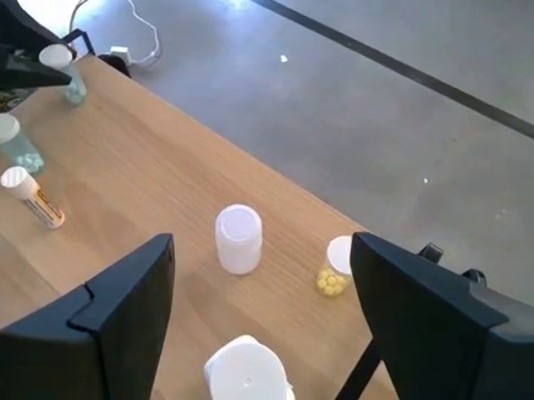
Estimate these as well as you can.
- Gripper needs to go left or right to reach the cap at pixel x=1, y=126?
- Left.
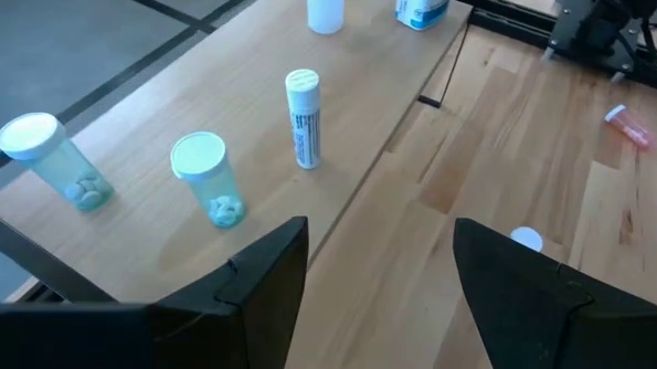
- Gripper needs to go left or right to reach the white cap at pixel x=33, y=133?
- Left.
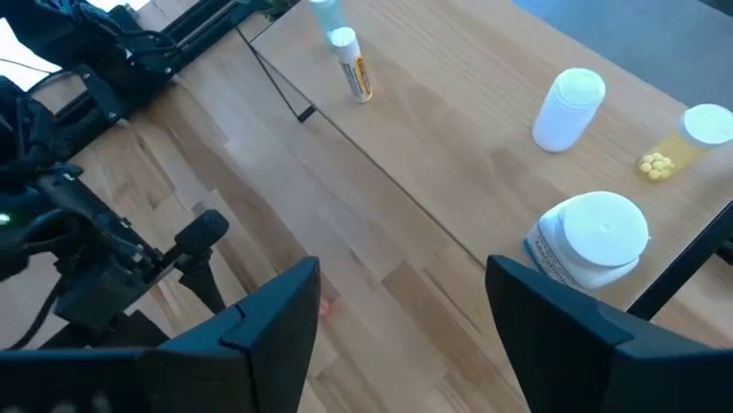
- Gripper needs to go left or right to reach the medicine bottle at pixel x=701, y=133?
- Right.
